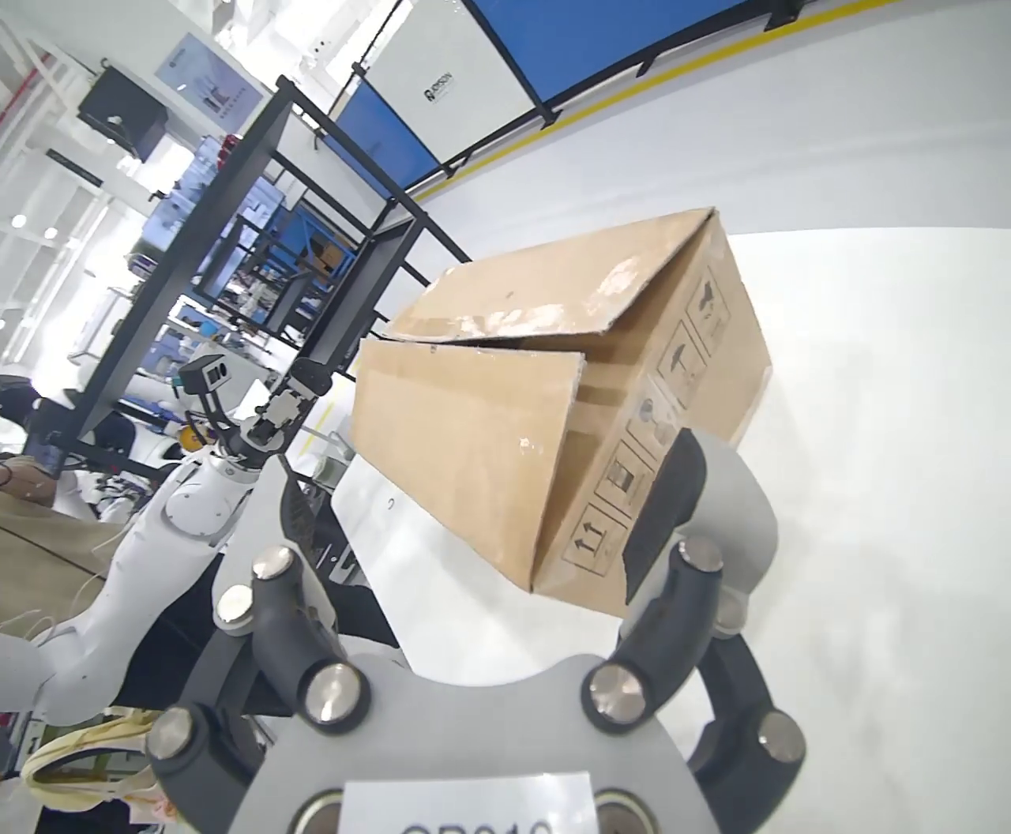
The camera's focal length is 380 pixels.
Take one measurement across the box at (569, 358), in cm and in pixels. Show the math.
True size ~ 24.0 cm
Opposite edges: (456, 533), (662, 217)
Size in the image = sqrt((662 - 456)**2 + (533 - 217)**2) = 377 px
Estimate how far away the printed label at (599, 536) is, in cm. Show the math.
True size ~ 3.2 cm
Opposite edges: (583, 568), (609, 517)
Size in the image = sqrt((609 - 583)**2 + (568 - 517)**2) = 57 px
Depth = focal length * true size / size in the image = 380 * 3.2 / 57 = 21.3 cm
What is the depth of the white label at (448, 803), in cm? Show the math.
True size ~ 3.2 cm
Opposite edges: (343, 803), (594, 803)
Size in the image = 594 - 343 = 251 px
Depth = focal length * true size / size in the image = 380 * 3.2 / 251 = 4.8 cm
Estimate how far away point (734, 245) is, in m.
0.390
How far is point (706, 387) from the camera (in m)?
0.250
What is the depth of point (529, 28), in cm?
210.5
